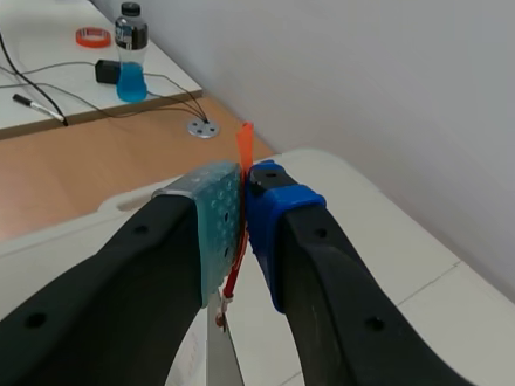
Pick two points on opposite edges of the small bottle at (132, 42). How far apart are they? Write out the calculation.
Physical size ≈ 22.7 cm
Endpoints: (132, 2), (132, 102)
Size in the image = 102 − 2 = 100 px
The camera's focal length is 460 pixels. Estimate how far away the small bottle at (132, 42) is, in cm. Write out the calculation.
Depth = focal length × physical size ÷ size in the image = 460 × 22.7 ÷ 100 = 104.4 cm
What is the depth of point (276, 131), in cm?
102.1
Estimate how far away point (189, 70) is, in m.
1.230
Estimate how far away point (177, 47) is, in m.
1.240
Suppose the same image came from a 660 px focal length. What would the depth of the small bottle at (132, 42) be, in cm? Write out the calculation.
Depth = focal length × physical size ÷ size in the image = 660 × 22.7 ÷ 100 = 149.8 cm
